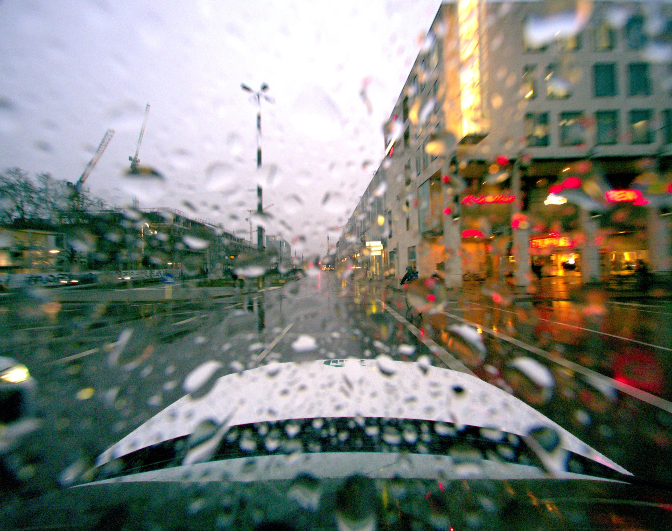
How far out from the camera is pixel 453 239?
18.5 metres

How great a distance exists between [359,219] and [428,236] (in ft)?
30.2

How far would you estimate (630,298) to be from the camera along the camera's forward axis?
38.2 feet

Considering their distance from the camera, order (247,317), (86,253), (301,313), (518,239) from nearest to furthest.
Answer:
(301,313) < (247,317) < (518,239) < (86,253)

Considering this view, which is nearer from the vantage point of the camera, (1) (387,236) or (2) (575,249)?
(2) (575,249)

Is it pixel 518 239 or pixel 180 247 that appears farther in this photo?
pixel 518 239

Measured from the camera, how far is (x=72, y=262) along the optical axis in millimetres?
59262

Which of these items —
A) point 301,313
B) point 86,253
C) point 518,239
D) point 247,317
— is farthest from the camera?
point 86,253

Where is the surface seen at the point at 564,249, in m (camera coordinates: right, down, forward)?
(22.24, -1.39, 24.99)

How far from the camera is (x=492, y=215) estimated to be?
2188 centimetres

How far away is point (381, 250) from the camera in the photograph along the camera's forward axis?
2994 centimetres

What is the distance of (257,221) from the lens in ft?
62.3

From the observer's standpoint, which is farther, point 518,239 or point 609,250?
point 609,250

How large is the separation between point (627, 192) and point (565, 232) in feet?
16.4

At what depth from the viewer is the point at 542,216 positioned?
71.4 ft

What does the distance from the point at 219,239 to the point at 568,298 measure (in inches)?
683

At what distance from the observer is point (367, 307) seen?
98.7ft

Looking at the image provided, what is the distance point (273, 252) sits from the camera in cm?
5396

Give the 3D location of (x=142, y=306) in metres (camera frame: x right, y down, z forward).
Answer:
(-9.30, 1.96, 11.78)

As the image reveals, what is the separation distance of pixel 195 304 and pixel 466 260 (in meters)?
23.0

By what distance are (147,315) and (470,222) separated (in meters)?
23.5

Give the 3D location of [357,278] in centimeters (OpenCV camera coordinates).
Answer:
(197, 176, 3031)

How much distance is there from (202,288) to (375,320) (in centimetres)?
2087
